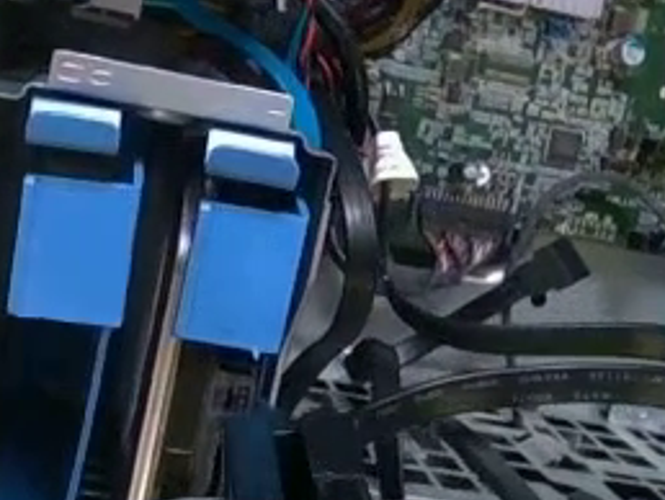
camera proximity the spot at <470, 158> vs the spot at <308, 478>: the spot at <308, 478>
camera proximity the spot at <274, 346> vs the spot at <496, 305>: the spot at <274, 346>
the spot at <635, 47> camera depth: 33 cm
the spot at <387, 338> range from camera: 34 cm
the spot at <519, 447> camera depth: 32 cm
